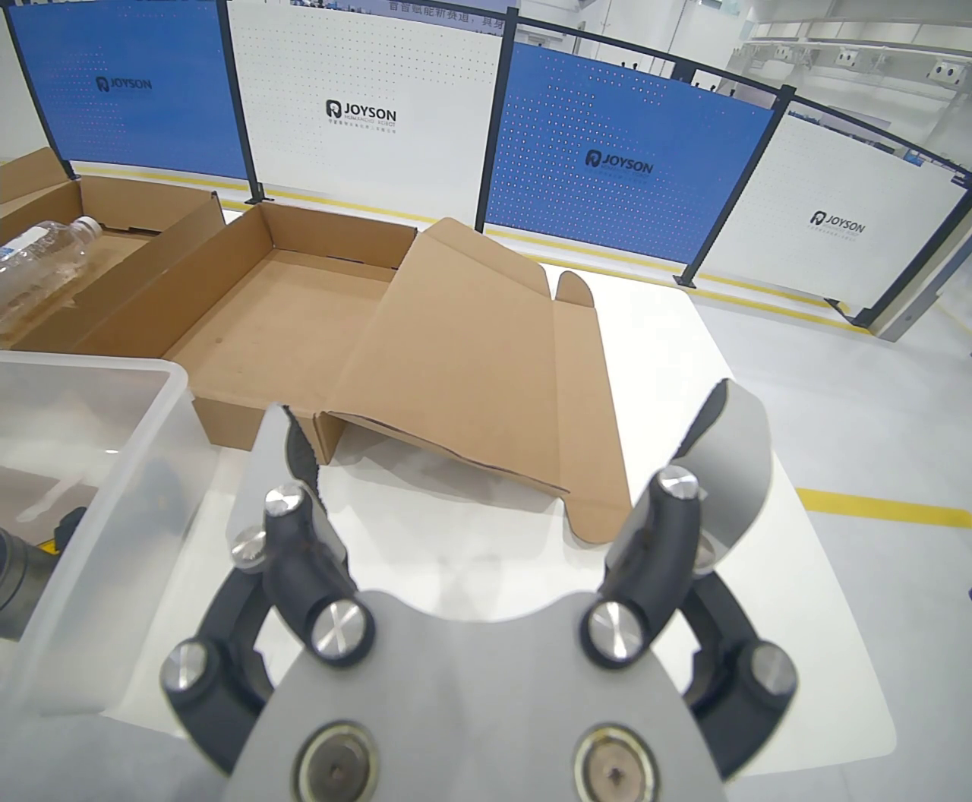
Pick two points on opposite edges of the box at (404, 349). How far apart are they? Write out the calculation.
True size ≈ 47.8 cm
Edges: (146, 282), (612, 404)
Apparent size = √((612 - 146)² + (404 - 282)²) = 482 px
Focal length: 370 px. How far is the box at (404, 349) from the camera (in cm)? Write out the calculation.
Depth = focal length × true size / apparent size = 370 × 47.8 / 482 = 36.7 cm
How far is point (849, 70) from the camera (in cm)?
205.7
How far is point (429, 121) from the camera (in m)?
1.99
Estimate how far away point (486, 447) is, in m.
0.29
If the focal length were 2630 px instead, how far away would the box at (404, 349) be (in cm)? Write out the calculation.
Depth = focal length × true size / apparent size = 2630 × 47.8 / 482 = 260.8 cm
